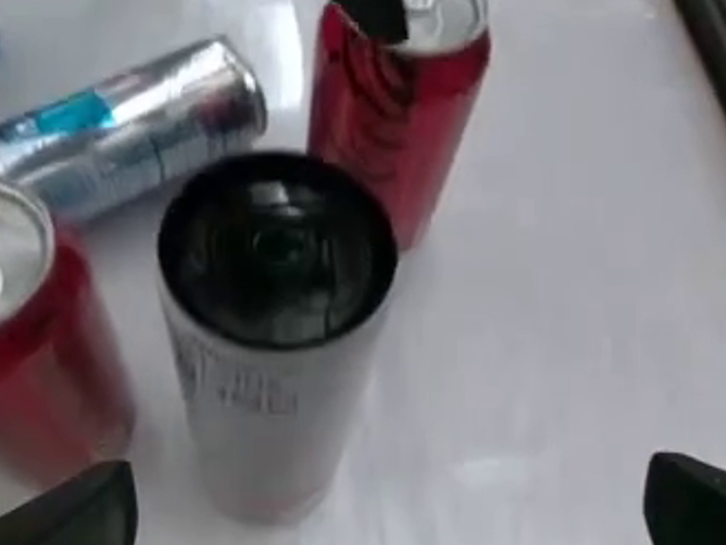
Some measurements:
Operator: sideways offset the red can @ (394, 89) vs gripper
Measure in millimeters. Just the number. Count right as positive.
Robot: 15
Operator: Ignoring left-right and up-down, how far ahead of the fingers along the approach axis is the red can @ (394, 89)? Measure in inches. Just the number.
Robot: 6.9
